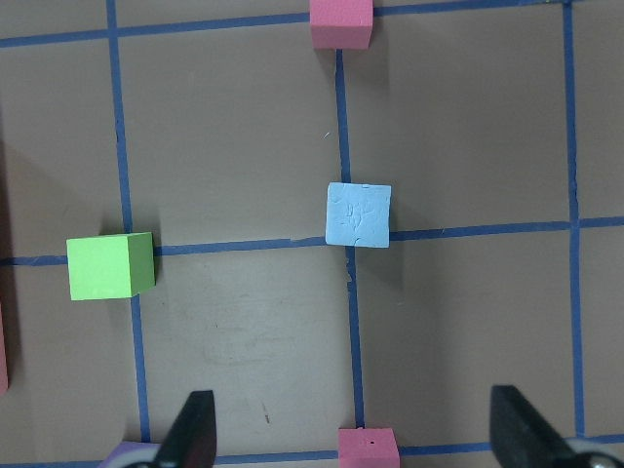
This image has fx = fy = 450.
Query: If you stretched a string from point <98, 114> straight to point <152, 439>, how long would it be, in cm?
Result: 36.6
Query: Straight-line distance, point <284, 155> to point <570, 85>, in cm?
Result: 31.3
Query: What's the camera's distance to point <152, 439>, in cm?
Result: 50.8
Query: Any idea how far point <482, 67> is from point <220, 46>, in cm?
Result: 27.9
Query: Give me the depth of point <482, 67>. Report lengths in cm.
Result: 47.7
